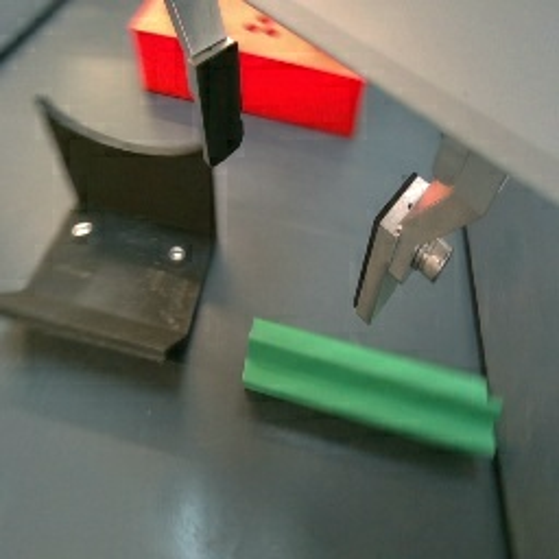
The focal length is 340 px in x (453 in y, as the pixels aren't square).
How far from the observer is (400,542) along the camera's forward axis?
18.9cm

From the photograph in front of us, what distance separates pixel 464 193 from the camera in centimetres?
8.8

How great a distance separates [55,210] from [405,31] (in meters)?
0.298

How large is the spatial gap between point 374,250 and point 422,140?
29.5cm

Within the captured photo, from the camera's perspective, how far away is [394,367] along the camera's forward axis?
0.213m

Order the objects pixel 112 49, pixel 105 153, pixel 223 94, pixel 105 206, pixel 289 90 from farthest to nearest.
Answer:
pixel 112 49 → pixel 289 90 → pixel 105 206 → pixel 105 153 → pixel 223 94

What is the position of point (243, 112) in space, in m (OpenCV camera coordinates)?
(-0.032, -0.133, 0.361)

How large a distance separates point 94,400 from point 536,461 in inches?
10.36

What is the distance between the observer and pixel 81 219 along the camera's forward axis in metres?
0.269

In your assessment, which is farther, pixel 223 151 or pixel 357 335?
pixel 357 335

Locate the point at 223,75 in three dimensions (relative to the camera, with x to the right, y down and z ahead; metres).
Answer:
(-0.022, -0.068, 0.151)

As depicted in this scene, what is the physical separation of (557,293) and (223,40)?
23.6cm

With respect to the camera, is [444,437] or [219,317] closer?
[444,437]

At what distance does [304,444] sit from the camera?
0.210 meters

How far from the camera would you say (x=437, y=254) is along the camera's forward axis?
0.340 feet

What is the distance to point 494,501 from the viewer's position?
0.202 metres

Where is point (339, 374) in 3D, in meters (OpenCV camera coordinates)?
(0.040, 0.043, 0.204)

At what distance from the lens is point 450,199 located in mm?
90

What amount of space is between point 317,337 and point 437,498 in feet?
0.328

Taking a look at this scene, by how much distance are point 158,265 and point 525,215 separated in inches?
11.11

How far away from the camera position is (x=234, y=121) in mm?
166

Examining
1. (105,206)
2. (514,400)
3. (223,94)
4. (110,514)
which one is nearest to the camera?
(223,94)
